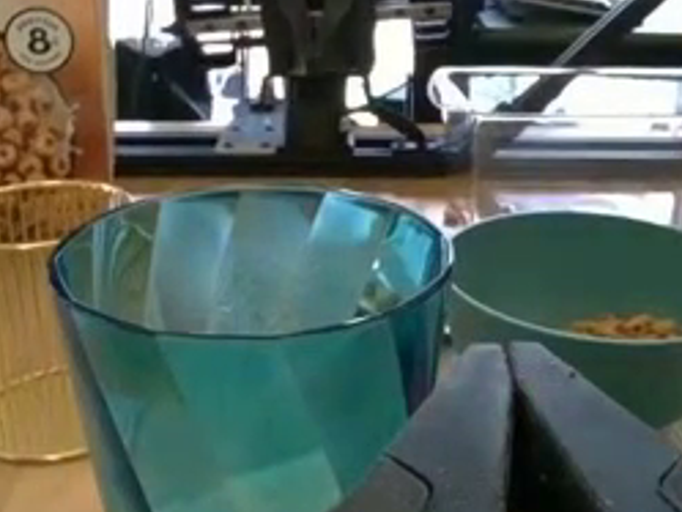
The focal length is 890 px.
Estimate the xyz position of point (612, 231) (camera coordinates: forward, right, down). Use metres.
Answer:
(0.500, 0.157, -0.014)

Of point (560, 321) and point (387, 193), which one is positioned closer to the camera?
point (560, 321)

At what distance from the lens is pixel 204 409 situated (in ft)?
0.522

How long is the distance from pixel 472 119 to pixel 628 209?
15.3 centimetres

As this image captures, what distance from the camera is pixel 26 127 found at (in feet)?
2.024

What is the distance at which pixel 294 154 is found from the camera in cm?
76.9

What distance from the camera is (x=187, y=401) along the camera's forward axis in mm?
160

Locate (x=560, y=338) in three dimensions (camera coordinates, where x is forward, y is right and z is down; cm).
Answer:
(37.8, 9.5, 3.5)

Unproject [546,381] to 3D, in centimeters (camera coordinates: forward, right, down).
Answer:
(9.1, 2.2, 1.3)

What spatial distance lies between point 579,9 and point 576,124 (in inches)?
18.95

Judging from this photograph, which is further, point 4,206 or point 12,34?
point 12,34

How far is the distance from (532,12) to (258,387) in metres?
1.111

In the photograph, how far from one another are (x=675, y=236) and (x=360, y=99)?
1.209ft

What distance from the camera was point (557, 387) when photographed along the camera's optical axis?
0.089 meters

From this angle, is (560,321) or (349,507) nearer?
(349,507)

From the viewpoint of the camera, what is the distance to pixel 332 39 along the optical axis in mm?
546

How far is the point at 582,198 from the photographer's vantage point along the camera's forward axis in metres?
0.722

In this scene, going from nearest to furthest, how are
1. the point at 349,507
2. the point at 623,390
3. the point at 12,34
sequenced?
the point at 349,507, the point at 623,390, the point at 12,34

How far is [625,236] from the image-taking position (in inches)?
19.61

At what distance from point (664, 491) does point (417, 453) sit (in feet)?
0.066

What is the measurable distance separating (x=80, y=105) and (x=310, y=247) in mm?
444

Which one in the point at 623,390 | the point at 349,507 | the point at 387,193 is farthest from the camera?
the point at 387,193

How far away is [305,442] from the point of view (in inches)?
6.25
